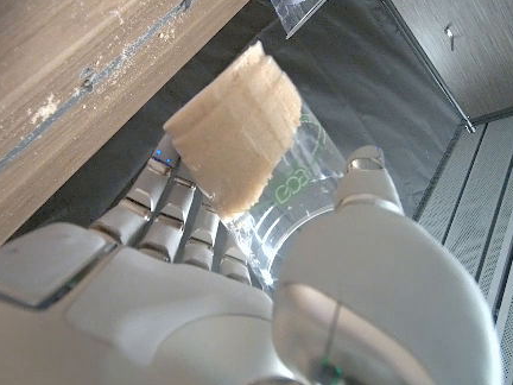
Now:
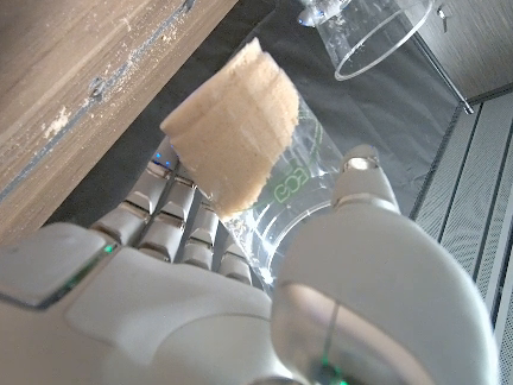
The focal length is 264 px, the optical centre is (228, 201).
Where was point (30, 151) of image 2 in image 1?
[15, 135]
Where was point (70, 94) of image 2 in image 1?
[58, 81]
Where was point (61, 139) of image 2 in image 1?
[50, 127]
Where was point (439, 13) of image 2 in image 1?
[447, 32]
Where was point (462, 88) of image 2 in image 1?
[466, 107]
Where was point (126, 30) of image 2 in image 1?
[118, 22]
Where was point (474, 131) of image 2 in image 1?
[477, 150]
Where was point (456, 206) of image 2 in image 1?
[457, 222]
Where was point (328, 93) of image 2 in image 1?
[328, 102]
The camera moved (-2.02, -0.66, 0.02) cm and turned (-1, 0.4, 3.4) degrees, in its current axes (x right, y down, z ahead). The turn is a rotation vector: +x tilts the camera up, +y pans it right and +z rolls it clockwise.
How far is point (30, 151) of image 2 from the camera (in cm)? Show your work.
Match in image 1: (15, 135)
Lens distortion: small
Without the rotation = (15, 135) rotated by (1, -0.4, -3.4) degrees = (7, 143)
Disparity in x = 7 - 30 = -23 px
Pixels from centre = 7 - 228 = -221 px
Depth = (focal length · move right - pixels from centre · move ahead) / disparity = (264 · (-2.02) - (-221) · 0.02) / (-23) = (-533.28 - (-4.42)) / (-23) = -528.86 / (-23) = 23.0 cm
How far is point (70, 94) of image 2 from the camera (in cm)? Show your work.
Match in image 1: (58, 81)
Lens distortion: small, but non-square pixels can throw off triangulation
Estimated depth ≈ 23.3 cm
